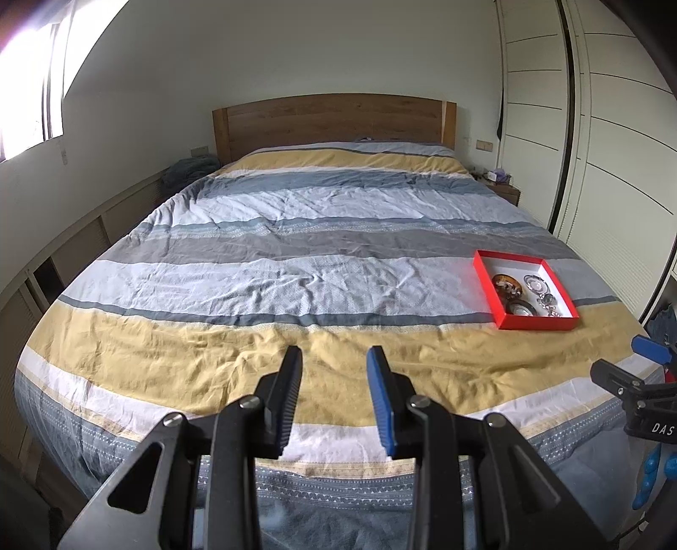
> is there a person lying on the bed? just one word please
no
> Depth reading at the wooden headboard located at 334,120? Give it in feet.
5.3
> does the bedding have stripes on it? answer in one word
yes
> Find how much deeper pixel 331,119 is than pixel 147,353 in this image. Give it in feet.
4.1
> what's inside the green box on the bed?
the box on the bed is actually red, and it holds some round brown and silvery items that look like jewellery.
